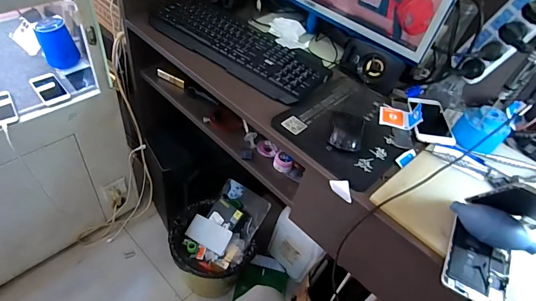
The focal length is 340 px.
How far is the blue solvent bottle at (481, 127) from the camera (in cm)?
58.8
